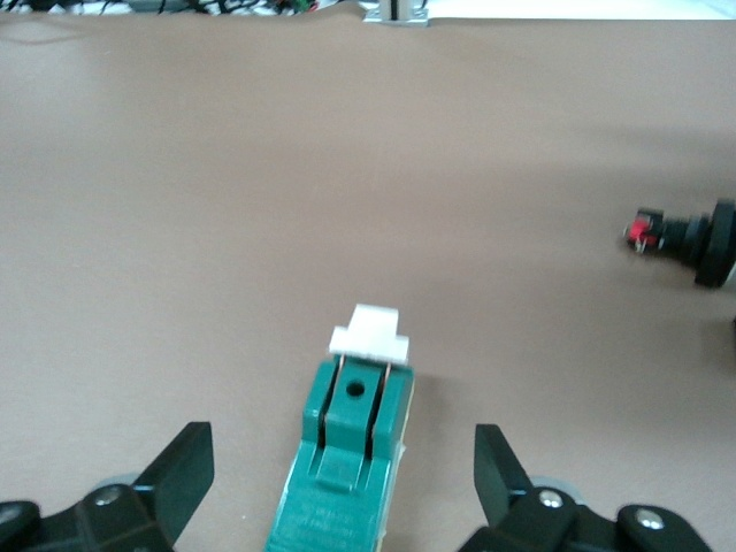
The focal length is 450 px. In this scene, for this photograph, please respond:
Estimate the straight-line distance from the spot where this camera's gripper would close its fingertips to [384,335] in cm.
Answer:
6.7

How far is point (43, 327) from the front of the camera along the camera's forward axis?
11.36 inches

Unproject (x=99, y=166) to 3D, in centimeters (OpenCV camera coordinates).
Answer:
(-24.6, -10.4, 39.9)

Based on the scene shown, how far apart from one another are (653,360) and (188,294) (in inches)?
11.47

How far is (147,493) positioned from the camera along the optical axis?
113 millimetres

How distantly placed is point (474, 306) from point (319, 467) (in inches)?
5.60

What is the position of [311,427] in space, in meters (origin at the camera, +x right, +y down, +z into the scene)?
(-0.027, 0.064, 0.196)

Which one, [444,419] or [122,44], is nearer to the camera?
[444,419]

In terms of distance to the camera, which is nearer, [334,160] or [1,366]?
[1,366]

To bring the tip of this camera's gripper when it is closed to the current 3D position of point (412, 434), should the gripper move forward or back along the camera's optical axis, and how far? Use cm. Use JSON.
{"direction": "forward", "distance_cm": 7.0}

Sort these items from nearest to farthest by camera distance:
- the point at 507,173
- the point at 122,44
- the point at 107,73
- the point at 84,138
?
the point at 507,173
the point at 84,138
the point at 107,73
the point at 122,44

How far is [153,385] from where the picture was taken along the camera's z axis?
25.8 cm

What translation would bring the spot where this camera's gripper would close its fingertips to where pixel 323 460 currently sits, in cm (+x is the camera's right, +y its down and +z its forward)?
(-1.1, 1.6, 2.9)

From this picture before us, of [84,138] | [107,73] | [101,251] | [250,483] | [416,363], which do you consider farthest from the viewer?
[107,73]

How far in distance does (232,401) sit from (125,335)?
9.1cm

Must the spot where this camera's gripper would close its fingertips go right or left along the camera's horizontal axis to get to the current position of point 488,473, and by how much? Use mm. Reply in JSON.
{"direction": "right", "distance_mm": 45}

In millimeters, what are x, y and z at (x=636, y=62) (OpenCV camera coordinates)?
(283, -233, 471)

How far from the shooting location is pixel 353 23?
0.571 metres

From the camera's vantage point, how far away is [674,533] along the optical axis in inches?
3.62

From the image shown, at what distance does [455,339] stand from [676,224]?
0.167 metres

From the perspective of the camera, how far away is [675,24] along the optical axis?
524mm

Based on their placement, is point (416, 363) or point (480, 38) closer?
point (416, 363)

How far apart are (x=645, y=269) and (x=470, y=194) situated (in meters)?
0.133

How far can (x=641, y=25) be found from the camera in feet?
1.728

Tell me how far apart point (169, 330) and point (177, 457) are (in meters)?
0.174

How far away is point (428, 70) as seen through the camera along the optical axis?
19.03 inches

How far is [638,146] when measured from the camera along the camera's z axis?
0.380 metres
